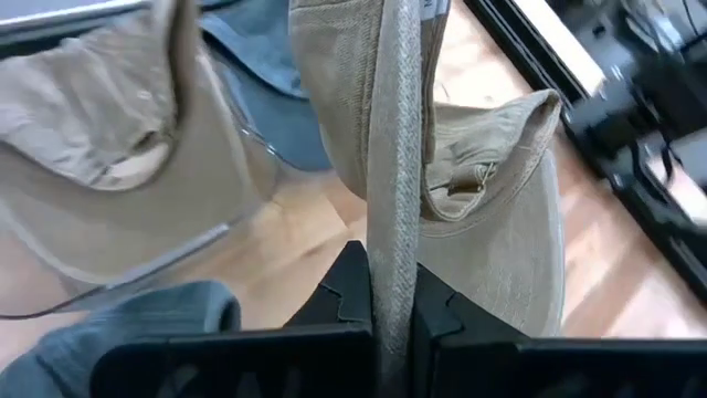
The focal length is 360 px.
(1) What depth does the camera see the spot at pixel (655, 83) at?
Solution: Around 42.3 centimeters
(2) Give me the depth of the spot at pixel (665, 155).
Solution: Around 50.6 centimeters
(3) Does the gap between the lens and the spot at pixel (685, 287) exceed 110 centimeters?
Solution: No
